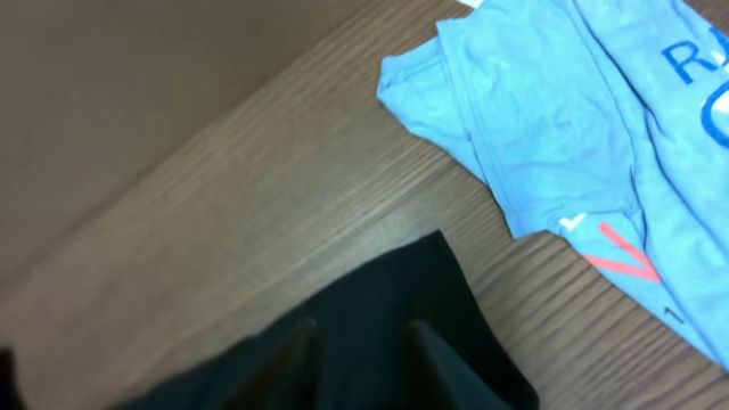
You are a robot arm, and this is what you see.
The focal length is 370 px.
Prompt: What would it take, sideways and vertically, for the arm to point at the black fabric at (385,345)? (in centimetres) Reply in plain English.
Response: For the TCP to aim directly at the black fabric at (385,345), the required in-plane correction is 1.7 centimetres to the right and 14.1 centimetres down.

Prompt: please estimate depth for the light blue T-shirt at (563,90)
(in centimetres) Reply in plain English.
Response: The depth of the light blue T-shirt is 29.0 centimetres.

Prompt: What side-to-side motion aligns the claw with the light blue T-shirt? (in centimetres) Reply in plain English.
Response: With respect to the gripper tips, the lateral displacement of the light blue T-shirt is 15.8 centimetres to the right.

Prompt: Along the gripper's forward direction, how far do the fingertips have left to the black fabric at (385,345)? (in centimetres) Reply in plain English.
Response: The remaining forward travel before the fingers are even with the black fabric at (385,345) is 13.6 centimetres.

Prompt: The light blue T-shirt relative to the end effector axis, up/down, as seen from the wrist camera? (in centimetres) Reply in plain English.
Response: The end-effector-frame vertical offset from the gripper line to the light blue T-shirt comes out to 3.2 centimetres up.

